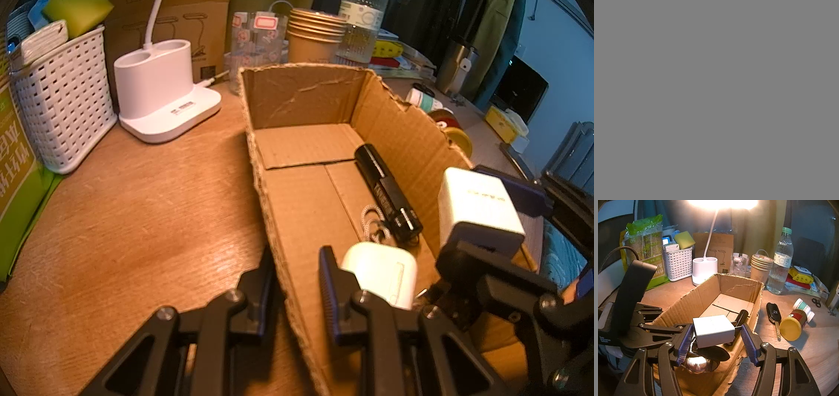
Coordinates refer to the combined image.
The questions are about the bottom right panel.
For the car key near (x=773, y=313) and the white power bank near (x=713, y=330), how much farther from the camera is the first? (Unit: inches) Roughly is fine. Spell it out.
Five inches.
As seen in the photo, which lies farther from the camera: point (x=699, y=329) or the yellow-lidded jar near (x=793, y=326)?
The yellow-lidded jar near (x=793, y=326).
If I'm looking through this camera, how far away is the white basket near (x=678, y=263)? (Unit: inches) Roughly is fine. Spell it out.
Twelve inches.
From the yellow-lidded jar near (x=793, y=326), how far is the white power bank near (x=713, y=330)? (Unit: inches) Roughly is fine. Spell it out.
Seven inches.
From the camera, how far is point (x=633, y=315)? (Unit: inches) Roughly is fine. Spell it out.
Four inches.
